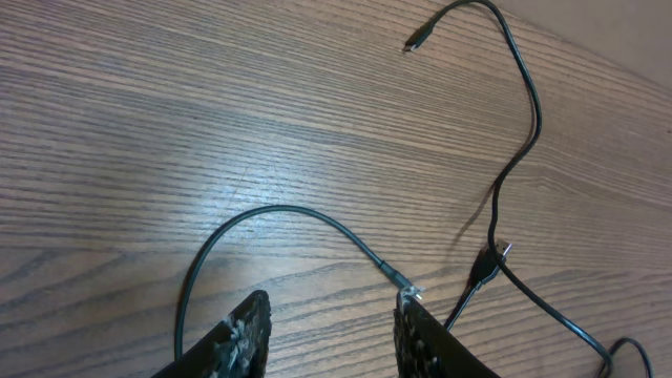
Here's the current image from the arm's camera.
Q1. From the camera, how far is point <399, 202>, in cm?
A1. 26.4 cm.

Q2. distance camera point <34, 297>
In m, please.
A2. 0.165 m.

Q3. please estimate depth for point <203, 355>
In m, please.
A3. 0.060 m.

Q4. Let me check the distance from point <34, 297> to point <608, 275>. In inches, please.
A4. 19.5 in.

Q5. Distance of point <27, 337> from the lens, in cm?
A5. 16.3 cm.

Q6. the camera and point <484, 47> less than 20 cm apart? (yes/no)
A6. No.

